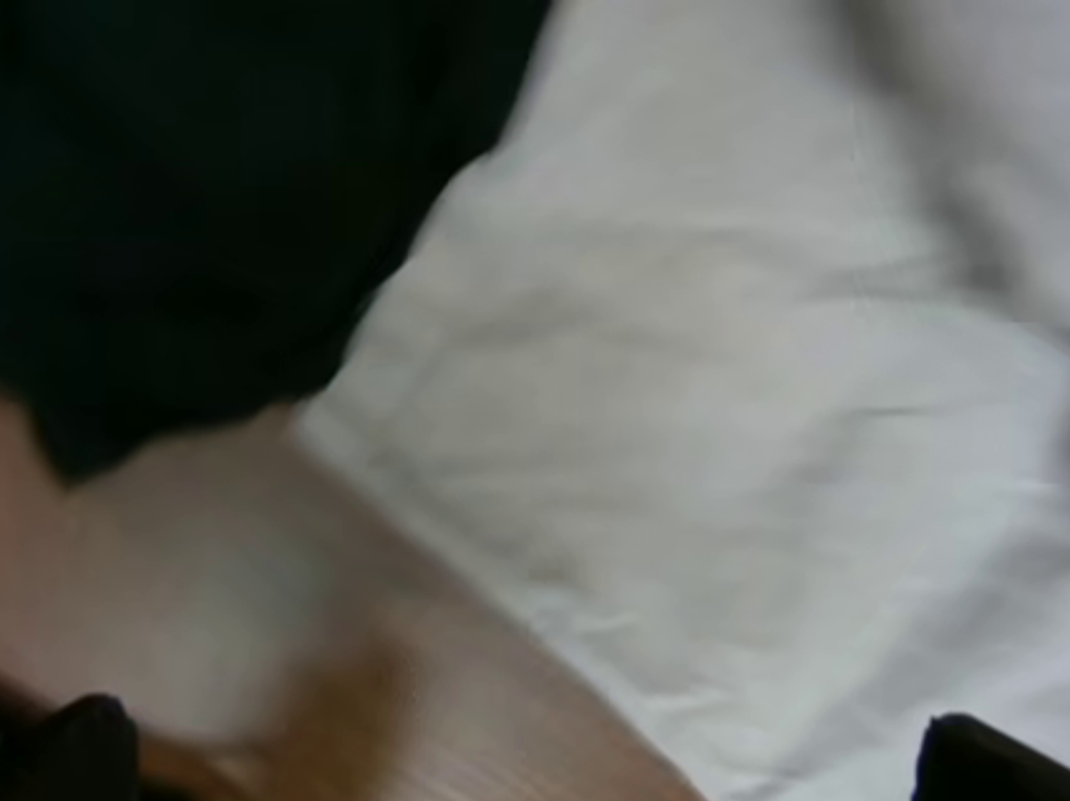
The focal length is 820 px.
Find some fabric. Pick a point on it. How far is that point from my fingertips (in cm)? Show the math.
Where the fingertips would meet: at (525, 745), depth ≈ 9.5 cm
Fabric: at (849, 515), depth ≈ 32.0 cm
Forward = object depth - fingertip depth = 32.0 - 9.5 = 22.5 cm
Right of the fingertips ≈ 12.5 cm
Down from the fingertips ≈ -1.1 cm
Distance = √(forward² + right² + down²) = √(22.5² + 12.5² + (-1.1)²) = 25.8 cm
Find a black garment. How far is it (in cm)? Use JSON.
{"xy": [117, 185], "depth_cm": 25.7}
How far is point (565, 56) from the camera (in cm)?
28.3
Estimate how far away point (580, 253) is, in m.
0.296
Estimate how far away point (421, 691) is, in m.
0.325
